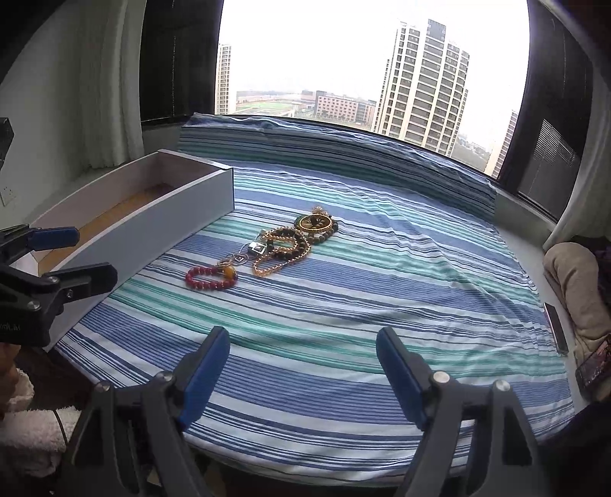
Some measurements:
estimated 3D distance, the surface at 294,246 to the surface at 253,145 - 0.442 m
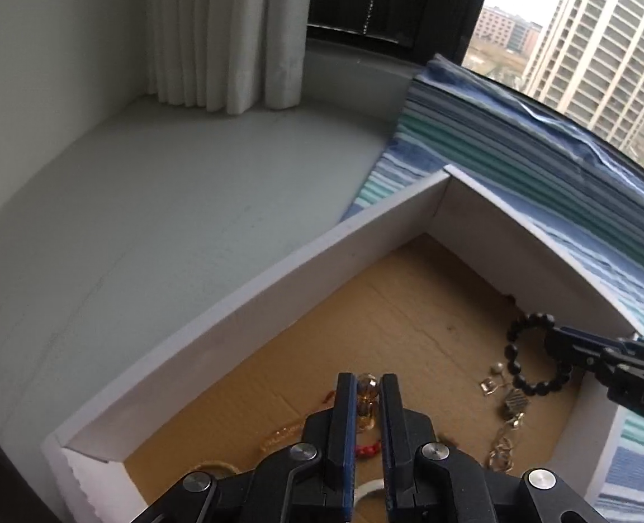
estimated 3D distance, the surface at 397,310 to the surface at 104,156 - 0.499 m
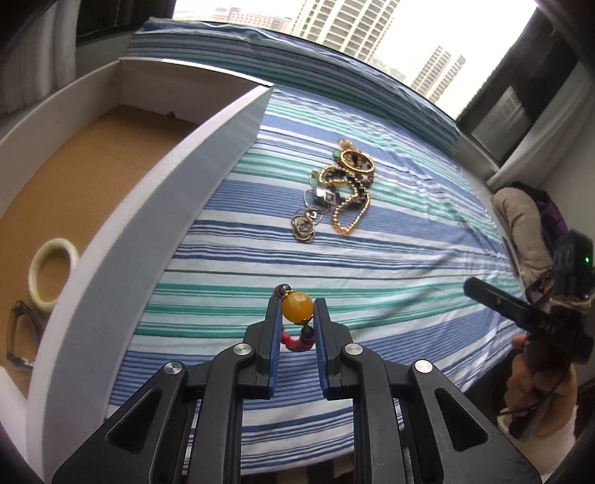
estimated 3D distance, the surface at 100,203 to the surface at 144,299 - 0.119 m
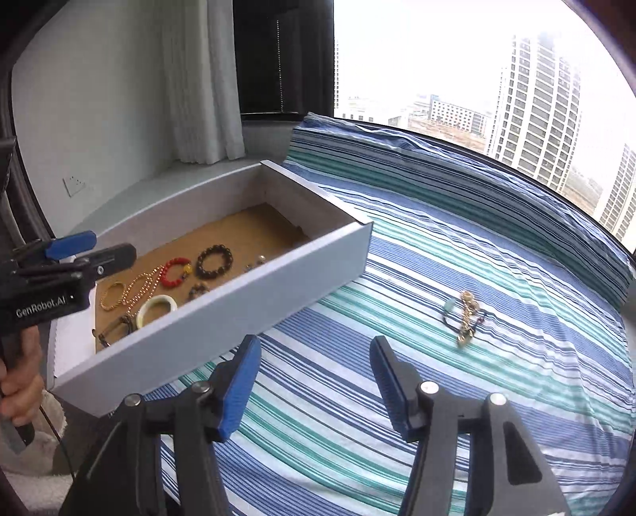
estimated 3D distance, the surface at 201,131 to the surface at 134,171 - 0.328 m
